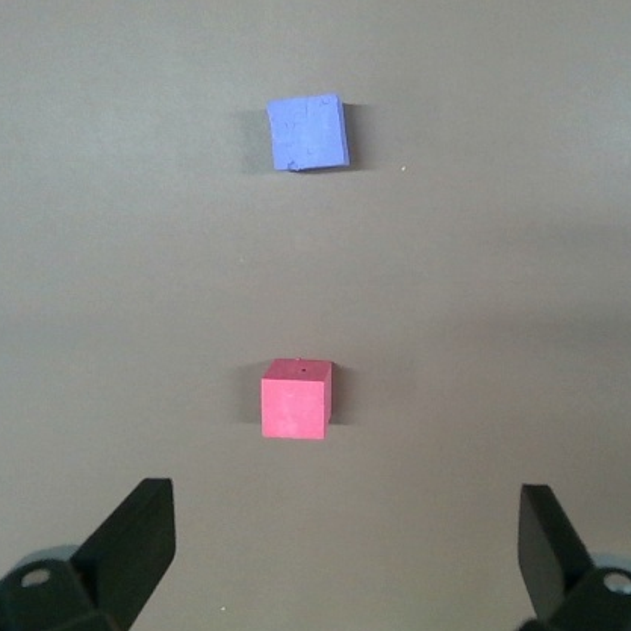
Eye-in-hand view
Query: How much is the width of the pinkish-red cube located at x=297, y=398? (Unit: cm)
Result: ~6.7 cm
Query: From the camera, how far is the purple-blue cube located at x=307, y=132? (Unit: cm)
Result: ~50.3 cm
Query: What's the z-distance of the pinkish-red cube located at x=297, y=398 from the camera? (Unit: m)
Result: ~0.553 m
